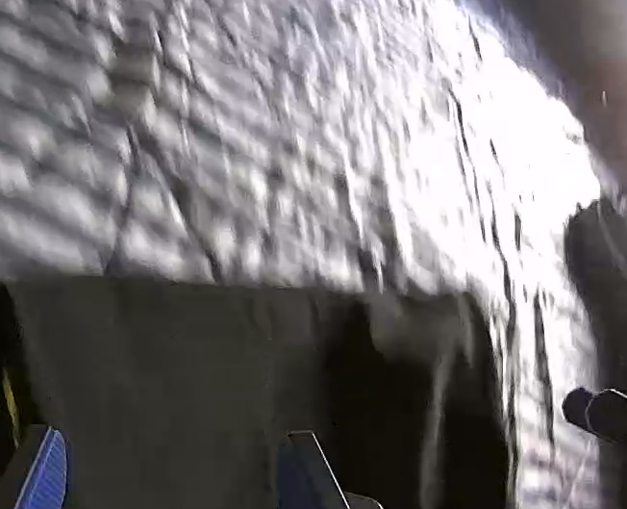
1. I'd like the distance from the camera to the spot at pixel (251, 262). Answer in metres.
0.234 metres.
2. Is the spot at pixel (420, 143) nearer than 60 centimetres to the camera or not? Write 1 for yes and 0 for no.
1
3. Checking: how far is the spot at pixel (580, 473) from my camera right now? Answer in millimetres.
384 millimetres.
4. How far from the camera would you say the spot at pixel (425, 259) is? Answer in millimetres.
334 millimetres.
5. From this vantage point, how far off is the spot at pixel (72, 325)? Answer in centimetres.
16.8 centimetres.
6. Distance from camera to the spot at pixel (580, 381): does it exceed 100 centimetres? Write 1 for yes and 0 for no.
0
